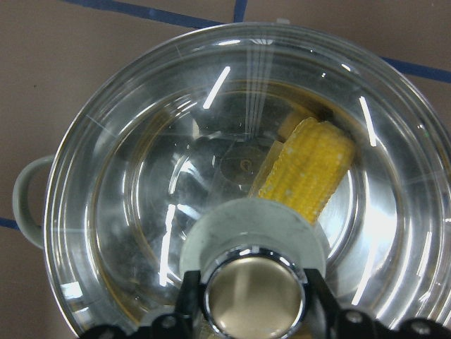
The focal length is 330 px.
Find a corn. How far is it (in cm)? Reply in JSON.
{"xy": [310, 170], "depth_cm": 22.9}
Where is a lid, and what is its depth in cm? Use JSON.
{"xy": [126, 176], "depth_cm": 23.9}
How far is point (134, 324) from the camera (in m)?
0.207
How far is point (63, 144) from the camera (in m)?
0.192
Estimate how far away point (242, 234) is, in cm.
15.5
